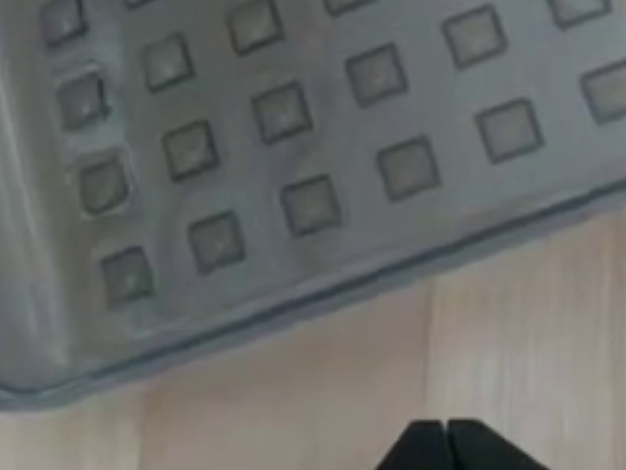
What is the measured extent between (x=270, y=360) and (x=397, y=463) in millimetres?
58

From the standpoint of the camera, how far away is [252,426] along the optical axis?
0.143 metres

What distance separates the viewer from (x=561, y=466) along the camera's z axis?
13.2 centimetres

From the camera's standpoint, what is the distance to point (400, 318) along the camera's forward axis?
14.4 centimetres

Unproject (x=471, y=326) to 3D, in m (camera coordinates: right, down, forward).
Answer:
(0.027, 0.016, 0.142)

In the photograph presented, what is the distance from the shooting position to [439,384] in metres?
0.140

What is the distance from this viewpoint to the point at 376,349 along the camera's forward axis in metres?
0.143

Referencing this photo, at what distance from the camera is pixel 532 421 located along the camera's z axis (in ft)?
0.445

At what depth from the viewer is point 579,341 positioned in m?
0.139

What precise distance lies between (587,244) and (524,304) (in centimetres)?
1.5

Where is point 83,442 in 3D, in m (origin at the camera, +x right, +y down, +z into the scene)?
(-0.040, 0.036, 0.147)

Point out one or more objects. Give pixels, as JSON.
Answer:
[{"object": "grey dotted lid", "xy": [352, 85]}]

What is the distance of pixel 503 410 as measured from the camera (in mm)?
137
